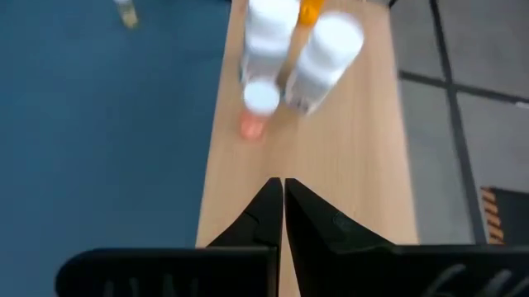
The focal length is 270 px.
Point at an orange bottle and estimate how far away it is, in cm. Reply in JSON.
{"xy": [261, 91], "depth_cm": 19.6}
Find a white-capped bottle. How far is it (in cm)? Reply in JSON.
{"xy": [331, 49], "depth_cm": 20.2}
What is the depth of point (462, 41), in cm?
186.1
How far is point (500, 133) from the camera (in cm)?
161.2
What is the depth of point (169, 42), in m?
0.441
